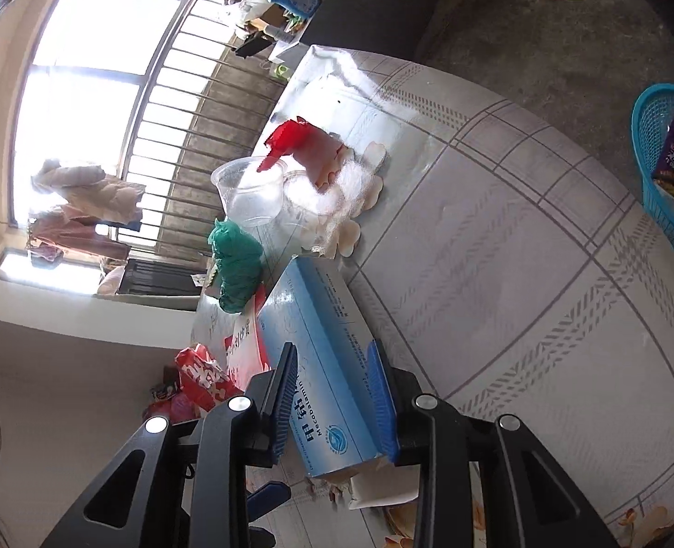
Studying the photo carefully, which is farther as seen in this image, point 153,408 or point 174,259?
point 174,259

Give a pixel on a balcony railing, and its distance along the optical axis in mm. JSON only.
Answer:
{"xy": [185, 97], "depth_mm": 1635}

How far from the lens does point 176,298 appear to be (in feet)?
4.848

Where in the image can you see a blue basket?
(668,162)

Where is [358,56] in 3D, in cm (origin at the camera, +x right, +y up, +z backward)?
(2.3, 21.8, -22.3)

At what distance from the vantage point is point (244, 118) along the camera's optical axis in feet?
6.455

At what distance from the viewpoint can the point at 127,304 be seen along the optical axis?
1251 mm

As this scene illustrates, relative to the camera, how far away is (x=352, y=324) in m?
0.154

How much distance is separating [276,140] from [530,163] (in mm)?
231

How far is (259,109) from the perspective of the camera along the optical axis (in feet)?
6.469

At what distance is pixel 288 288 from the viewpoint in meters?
0.173

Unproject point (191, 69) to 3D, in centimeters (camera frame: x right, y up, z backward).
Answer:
(-107.0, 155.1, -150.2)

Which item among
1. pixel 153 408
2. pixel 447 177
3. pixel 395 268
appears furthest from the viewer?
pixel 153 408

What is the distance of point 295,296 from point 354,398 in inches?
2.81

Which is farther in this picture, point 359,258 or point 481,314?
point 359,258

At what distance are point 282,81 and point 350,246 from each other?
231.1cm

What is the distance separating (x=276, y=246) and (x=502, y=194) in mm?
223

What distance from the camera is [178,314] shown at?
4.694 ft

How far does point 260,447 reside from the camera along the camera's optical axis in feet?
0.200
